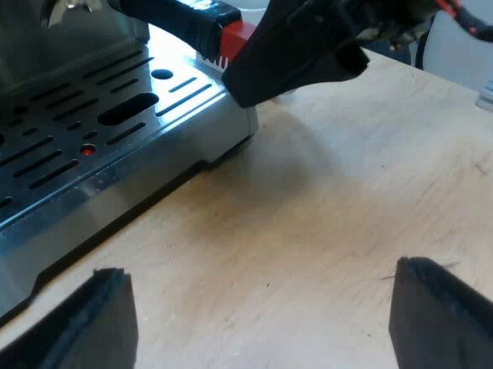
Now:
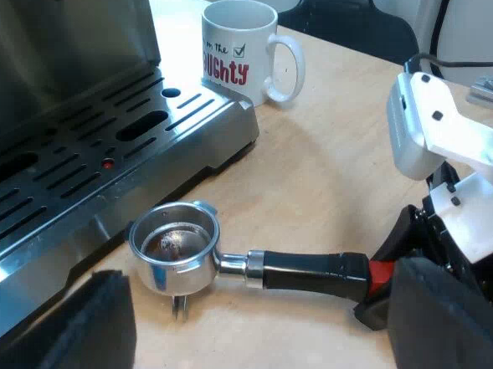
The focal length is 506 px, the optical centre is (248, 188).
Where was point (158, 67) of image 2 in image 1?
[147, 45]
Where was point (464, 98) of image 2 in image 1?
[473, 102]
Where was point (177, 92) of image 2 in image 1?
[170, 74]
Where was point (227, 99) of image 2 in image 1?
[225, 86]
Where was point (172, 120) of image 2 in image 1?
[163, 105]
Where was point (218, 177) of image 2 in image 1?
[212, 173]
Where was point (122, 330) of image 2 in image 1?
on the gripper
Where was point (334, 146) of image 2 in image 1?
[338, 144]
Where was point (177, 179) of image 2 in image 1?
[168, 172]
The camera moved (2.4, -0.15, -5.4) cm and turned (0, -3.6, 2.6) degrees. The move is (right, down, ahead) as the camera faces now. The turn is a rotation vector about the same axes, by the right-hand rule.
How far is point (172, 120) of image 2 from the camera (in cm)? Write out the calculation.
Same point in image 1: (163, 105)
Lens distortion: small
Without the rotation = (163, 105) rotated by (0, 3.6, -2.6) degrees = (192, 109)
Disparity in x = 192 − 172 = 20 px
Pixels from centre = 192 − 248 = -56 px
Depth = (focal length × move right − pixels from centre × move ahead) ÷ disparity = (506 × 2.4 − (-56) × (-5.4)) ÷ 20 = (1214.4 − 302.4) ÷ 20 = 912 ÷ 20 = 45.6 cm
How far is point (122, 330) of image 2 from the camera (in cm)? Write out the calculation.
Same point in image 1: it moves with the camera, so can't triangulate
Estimated depth ≈ 10.9 cm
